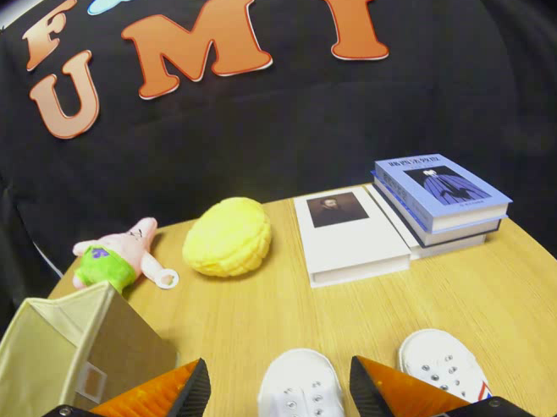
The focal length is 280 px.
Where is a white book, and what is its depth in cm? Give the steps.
Location: (351, 238)
Endpoints: (301, 244), (392, 225)
Size in the image = √((392 - 301)² + (244 - 225)²) = 93 px
Actual size ≈ 16.9 cm
Distance from the camera = focal length · actual size / size in the image = 280 · 16.9 / 93 = 50.9 cm
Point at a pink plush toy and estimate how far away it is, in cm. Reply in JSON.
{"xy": [118, 255], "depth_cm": 49.8}
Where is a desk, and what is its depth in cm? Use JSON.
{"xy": [235, 330], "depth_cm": 39.5}
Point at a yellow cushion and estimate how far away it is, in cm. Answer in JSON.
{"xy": [228, 235], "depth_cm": 45.3}
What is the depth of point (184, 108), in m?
0.649
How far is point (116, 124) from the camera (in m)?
0.662
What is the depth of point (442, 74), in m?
0.541
